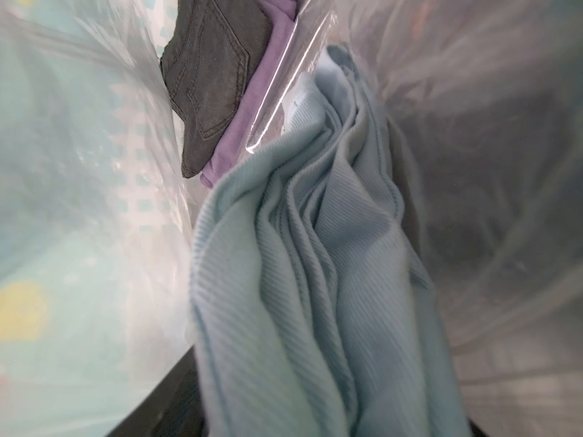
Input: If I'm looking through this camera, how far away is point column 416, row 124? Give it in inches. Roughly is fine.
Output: 6 in.
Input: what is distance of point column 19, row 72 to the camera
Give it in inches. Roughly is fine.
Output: 20 in.
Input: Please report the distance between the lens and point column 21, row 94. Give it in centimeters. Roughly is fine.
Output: 50 cm.
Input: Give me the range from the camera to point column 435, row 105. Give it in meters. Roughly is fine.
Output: 0.14 m.
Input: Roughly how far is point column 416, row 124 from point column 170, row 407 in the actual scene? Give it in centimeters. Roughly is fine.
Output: 17 cm.
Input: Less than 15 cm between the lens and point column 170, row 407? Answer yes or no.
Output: Yes.
